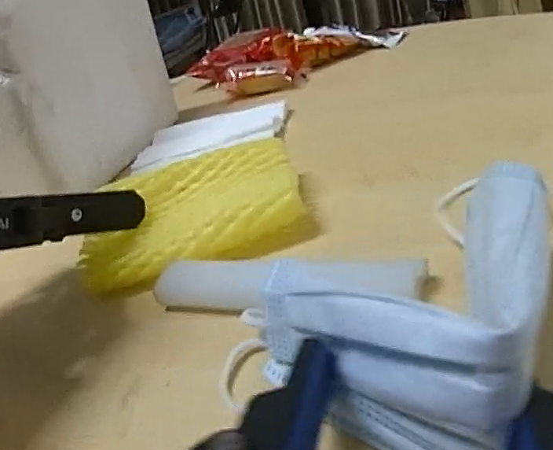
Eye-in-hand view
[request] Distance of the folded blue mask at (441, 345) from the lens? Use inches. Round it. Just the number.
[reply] 3
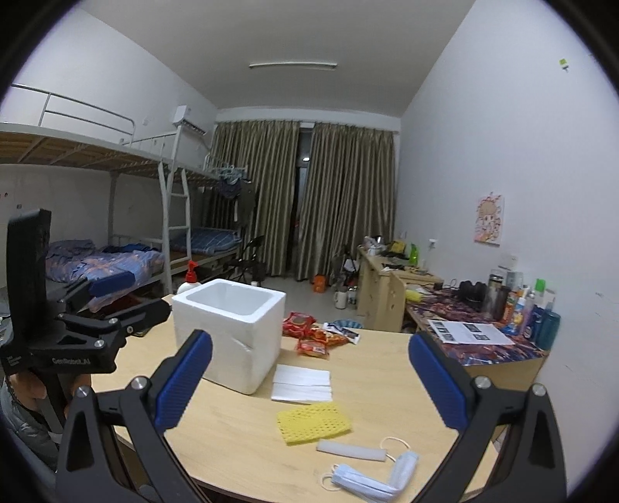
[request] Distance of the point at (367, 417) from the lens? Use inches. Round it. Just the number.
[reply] 14
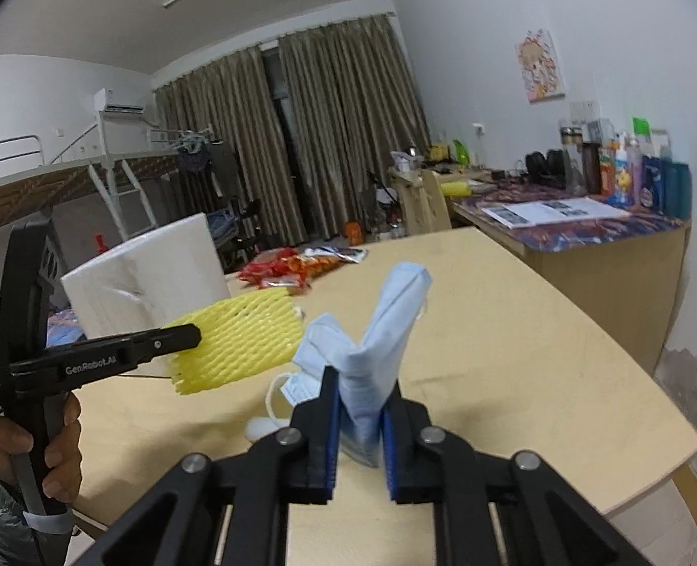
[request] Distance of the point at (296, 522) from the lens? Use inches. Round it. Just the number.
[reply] 6
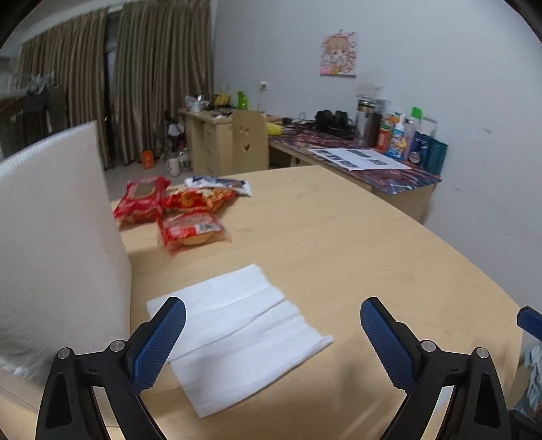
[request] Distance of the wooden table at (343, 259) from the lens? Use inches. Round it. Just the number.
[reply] 10
